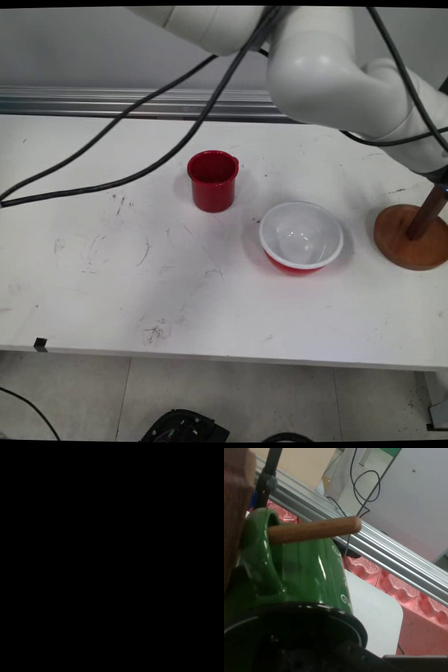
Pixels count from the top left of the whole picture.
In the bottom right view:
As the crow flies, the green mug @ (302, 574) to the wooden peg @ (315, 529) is 0.03 m.
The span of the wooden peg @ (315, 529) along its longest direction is 0.05 m.
